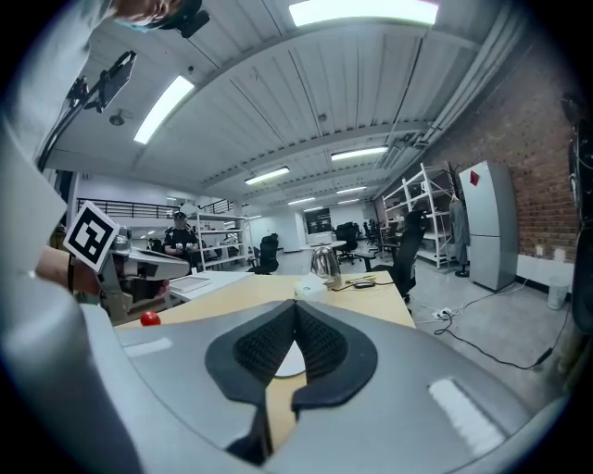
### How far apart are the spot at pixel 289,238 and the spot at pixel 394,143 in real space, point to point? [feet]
approx 15ft

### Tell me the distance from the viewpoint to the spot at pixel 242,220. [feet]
The camera is 16ft from the spot at pixel 242,220.

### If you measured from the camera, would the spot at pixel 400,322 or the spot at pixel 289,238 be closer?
The spot at pixel 400,322 sits closer.

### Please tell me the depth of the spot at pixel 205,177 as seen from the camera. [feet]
Roughly 11ft from the viewpoint.

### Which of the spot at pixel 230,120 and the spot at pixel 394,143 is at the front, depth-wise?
Closer: the spot at pixel 230,120

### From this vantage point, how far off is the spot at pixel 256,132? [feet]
About 7ft from the camera.

